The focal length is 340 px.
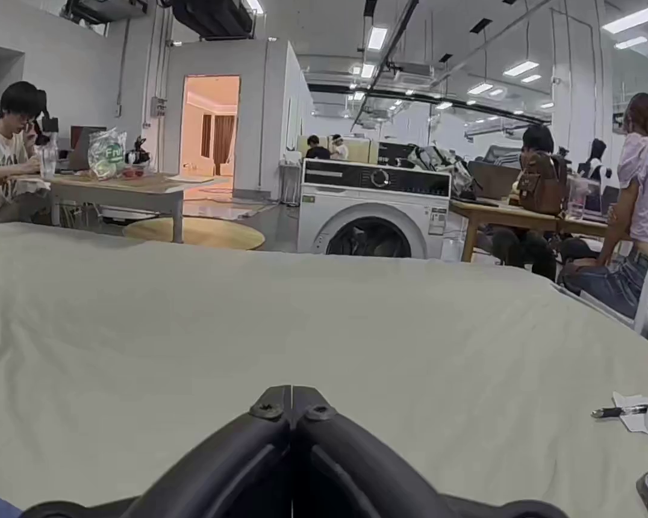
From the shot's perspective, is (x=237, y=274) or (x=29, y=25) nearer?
(x=237, y=274)

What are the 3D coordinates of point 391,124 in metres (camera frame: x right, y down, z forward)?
(1.573, -3.013, 7.264)

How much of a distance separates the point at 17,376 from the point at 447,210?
4.480 feet

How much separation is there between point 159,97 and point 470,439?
22.208 ft

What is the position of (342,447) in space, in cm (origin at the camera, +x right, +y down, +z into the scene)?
(0.5, 4.4, 7.3)

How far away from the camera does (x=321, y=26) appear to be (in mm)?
6655

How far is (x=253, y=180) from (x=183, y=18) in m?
3.152

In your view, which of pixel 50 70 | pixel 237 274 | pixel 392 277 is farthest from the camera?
pixel 50 70

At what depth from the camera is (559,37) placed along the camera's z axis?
461.2 centimetres

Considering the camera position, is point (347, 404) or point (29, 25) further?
point (29, 25)

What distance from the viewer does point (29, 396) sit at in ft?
0.877

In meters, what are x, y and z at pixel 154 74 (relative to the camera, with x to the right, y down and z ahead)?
(-3.010, -3.335, 5.061)

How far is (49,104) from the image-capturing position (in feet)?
11.615

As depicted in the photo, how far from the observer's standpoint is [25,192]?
1190 millimetres

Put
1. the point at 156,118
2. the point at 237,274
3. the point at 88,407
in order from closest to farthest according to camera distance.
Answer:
the point at 88,407, the point at 237,274, the point at 156,118

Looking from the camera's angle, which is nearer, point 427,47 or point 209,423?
point 209,423

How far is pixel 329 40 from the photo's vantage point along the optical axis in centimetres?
682.4

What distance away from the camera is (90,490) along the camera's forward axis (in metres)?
0.195

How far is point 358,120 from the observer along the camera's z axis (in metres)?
7.153

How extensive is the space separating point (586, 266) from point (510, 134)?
23.992 feet

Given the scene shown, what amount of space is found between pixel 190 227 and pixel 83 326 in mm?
1511

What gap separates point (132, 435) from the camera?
0.270 meters

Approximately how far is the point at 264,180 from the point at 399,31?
403.8 cm
